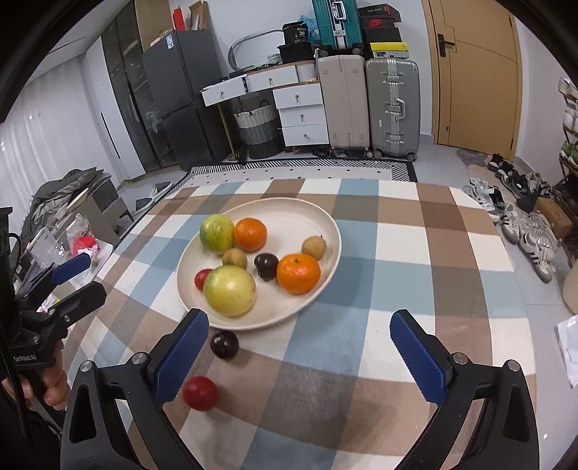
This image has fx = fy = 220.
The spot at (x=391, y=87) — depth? Around 1.110 m
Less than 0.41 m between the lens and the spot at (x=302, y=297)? Yes
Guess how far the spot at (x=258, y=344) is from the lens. Around 0.209 m
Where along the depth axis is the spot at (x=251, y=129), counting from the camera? Around 1.719 m
